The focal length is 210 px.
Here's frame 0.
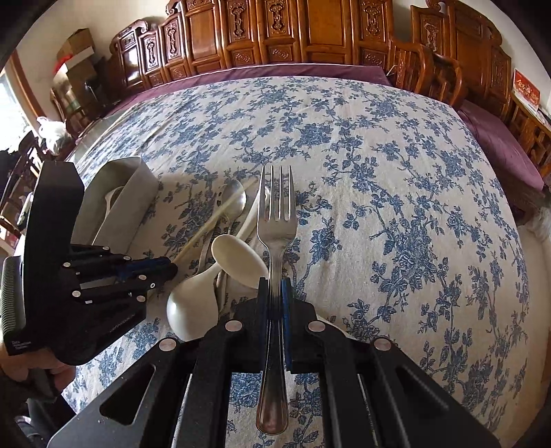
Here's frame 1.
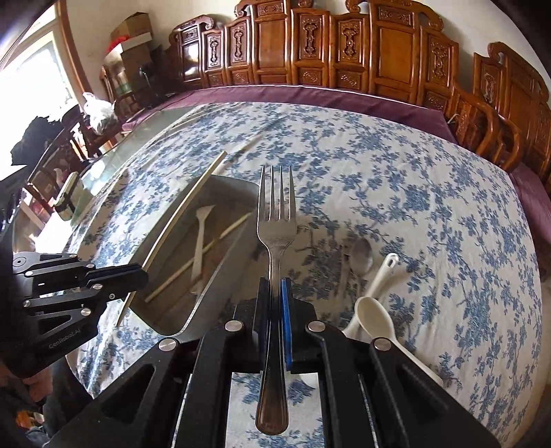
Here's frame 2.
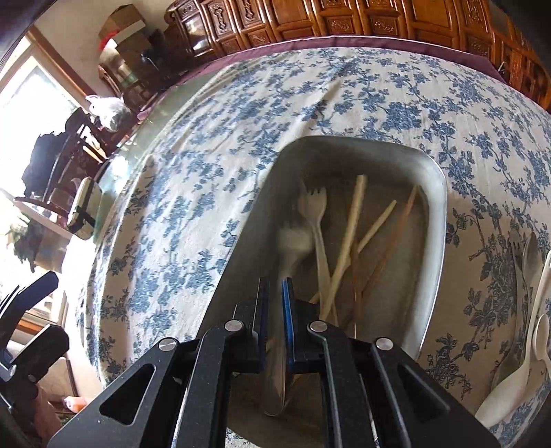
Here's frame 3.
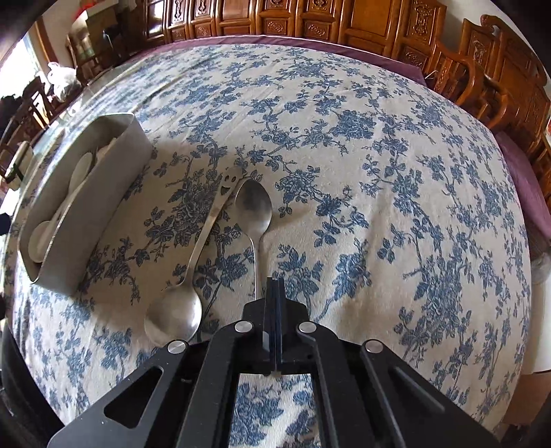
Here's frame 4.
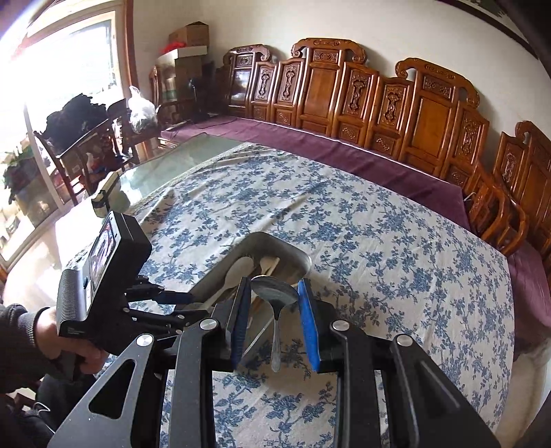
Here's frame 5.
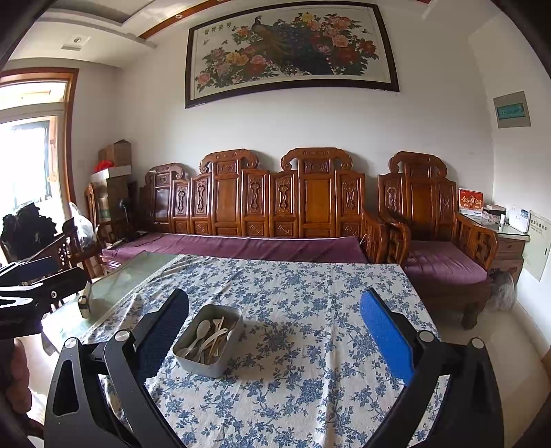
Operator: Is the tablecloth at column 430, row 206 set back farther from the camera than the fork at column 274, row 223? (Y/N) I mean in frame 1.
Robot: Y.
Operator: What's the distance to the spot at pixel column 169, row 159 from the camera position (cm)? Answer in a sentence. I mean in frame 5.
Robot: It's roughly 175.3 cm from the lens.
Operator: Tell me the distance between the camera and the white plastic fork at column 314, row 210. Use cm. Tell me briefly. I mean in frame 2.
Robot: Close to 16.2 cm.
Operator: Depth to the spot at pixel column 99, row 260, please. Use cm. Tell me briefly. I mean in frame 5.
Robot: Looks like 145.0 cm.
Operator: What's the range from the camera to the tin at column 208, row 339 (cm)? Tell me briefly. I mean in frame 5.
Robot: About 46.1 cm.
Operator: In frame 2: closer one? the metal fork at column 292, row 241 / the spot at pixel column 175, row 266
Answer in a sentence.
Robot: The metal fork at column 292, row 241 is closer.
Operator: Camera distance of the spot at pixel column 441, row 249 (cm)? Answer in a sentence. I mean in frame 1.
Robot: I'd say 22.7 cm.
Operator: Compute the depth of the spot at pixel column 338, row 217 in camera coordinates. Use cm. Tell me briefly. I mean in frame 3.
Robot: Depth: 16.6 cm.
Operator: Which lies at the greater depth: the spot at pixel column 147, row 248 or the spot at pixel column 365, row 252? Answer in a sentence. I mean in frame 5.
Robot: The spot at pixel column 147, row 248 lies farther out.
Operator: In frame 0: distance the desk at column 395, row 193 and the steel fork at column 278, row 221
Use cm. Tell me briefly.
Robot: Approximately 16.0 cm.
